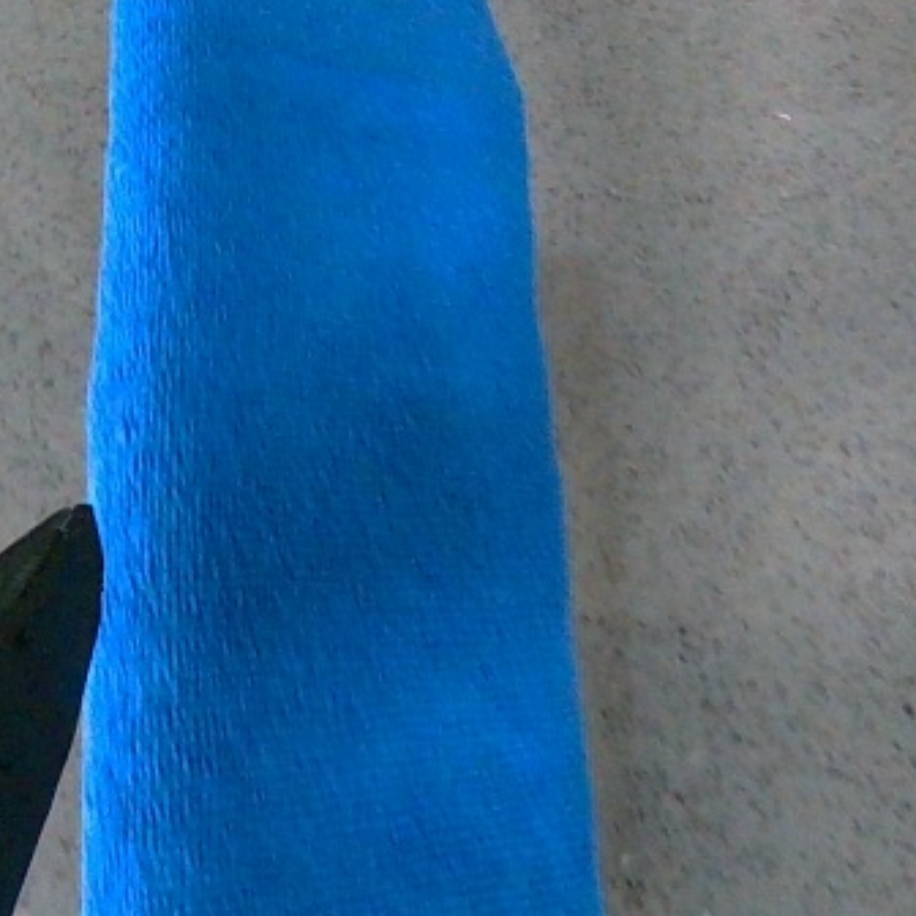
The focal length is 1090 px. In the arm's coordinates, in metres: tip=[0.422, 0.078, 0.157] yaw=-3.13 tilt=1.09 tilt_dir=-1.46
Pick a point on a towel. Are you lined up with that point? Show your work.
Towel: pixel (306, 451)
Going straight down, the gripper lands at: (577, 787)
Gap right in the picture ≈ -0.044 m
Gap up in the picture ≈ 0.051 m
Picture right, in the arm's axes = (cos(yaw), sin(yaw)) = (cos(-3.13), sin(-3.13)) = (-1.000, -0.012)
Picture up, in the arm's axes = (-sin(yaw), cos(yaw)) = (0.012, -1.000)
Move = gap right * picture right + gap up * picture up = -0.044 * (-1.000, -0.012) + 0.051 * (0.012, -1.000) = (0.045, -0.050) m
Target = tip + move = (0.422, 0.078) + (0.045, -0.050) = (0.467, 0.028) m
Length of the move = sqrt(0.045^2 + (-0.050)^2) = 0.067 m
Lined up (within 0.02 m)? 0.067 >= 0.02, so no
